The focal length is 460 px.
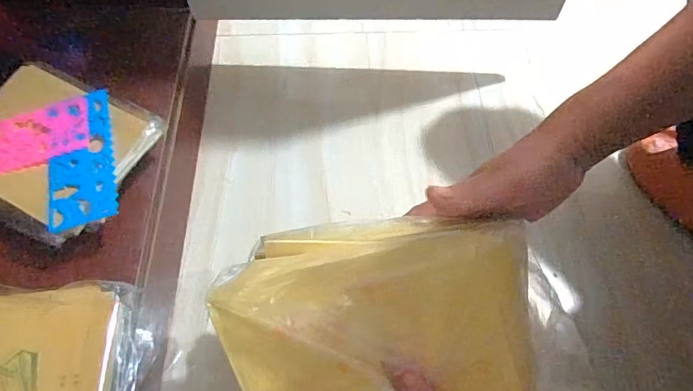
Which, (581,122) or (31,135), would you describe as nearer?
(581,122)

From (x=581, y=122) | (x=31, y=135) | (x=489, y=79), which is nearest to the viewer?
(x=581, y=122)

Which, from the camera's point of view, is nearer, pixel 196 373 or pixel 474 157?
pixel 196 373

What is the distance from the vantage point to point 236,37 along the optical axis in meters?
0.739

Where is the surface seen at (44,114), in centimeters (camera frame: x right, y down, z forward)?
(-31.0, -8.3, 47.2)

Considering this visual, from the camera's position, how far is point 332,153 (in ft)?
2.074

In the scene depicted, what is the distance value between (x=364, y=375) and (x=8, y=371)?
264mm

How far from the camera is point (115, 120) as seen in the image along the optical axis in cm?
46.6

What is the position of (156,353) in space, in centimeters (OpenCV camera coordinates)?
(-16.8, 14.0, 40.9)

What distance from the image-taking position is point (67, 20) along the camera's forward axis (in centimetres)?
57.1

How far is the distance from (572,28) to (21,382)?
27.56 inches

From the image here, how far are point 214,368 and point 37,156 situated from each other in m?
0.280

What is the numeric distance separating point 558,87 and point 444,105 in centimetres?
15.8

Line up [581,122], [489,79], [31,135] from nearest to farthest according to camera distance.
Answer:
1. [581,122]
2. [31,135]
3. [489,79]

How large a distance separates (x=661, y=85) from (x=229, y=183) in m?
0.469

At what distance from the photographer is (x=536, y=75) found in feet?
2.167

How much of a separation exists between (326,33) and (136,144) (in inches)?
15.75

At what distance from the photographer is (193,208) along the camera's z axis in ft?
1.918

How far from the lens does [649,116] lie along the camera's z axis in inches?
12.54

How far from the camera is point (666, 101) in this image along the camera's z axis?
12.47 inches

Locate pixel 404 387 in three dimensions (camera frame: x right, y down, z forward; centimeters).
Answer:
(3.9, 12.9, 31.1)

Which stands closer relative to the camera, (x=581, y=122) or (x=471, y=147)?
(x=581, y=122)

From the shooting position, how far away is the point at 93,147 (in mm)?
451
